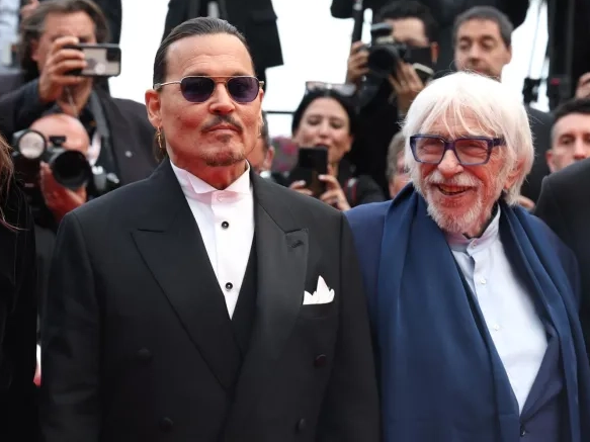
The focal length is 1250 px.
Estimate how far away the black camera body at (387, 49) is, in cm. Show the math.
Edge pixels: (385, 22), (385, 77)
Actual size ~ 26.3 cm
Size in the image = 77 - 22 = 55 px
Distance = focal length * actual size / size in the image = 1250 * 26.3 / 55 = 597.7 cm
